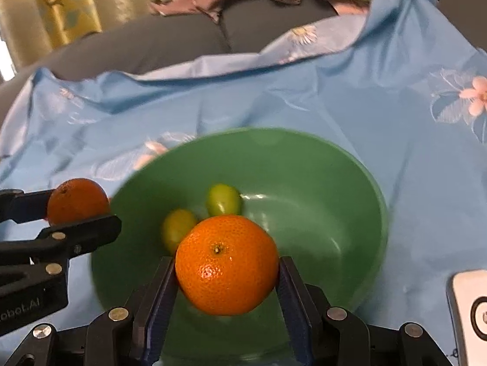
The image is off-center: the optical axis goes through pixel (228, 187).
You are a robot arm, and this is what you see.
Question: With the camera at the origin and axes x right, y down, z forward, what are the coordinates of the brighter orange round mandarin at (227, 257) in centimetres?
Answer: 0.0, 2.4, 9.8

